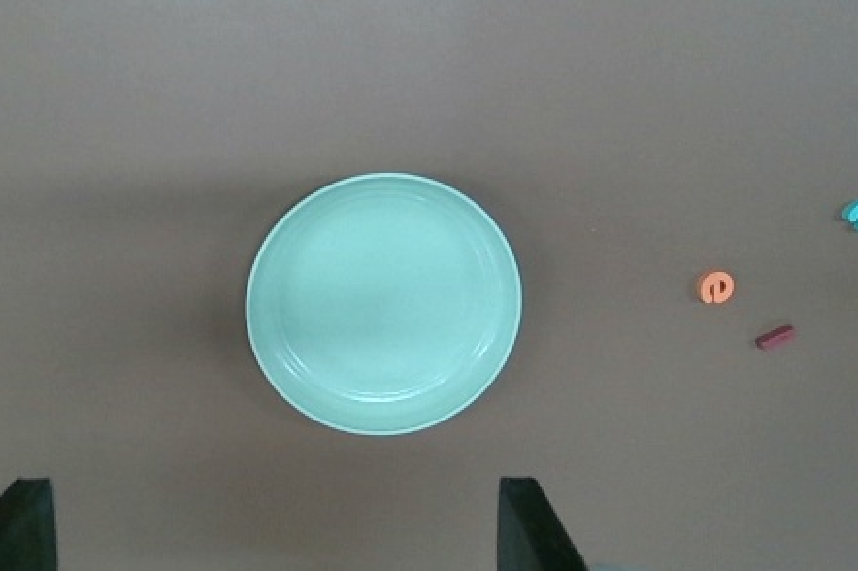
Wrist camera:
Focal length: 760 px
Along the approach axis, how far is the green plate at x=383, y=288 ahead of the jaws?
Around 15.4 in.

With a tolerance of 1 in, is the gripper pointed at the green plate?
No.

